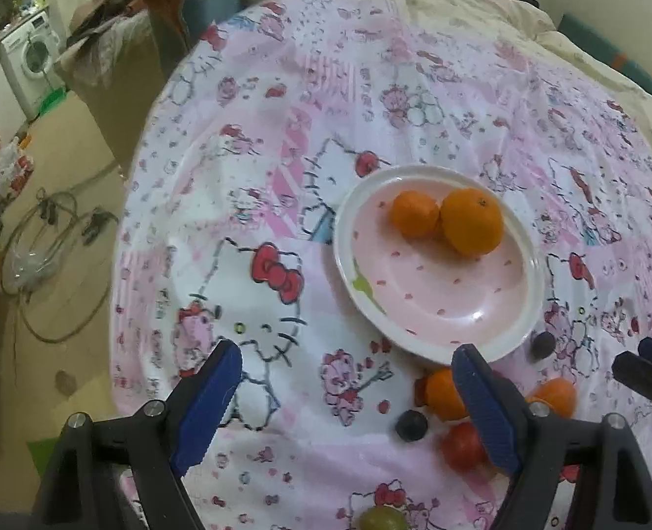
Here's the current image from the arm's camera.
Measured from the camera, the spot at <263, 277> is 21.6cm away.
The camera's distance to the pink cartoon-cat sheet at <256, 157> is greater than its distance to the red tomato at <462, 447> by 10.1cm.
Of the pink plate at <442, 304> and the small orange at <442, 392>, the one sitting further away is the pink plate.
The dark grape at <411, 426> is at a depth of 18.3cm.
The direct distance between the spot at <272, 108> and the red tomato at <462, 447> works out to 37.1cm.
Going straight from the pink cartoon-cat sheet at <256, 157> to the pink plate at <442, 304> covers 21.6cm.
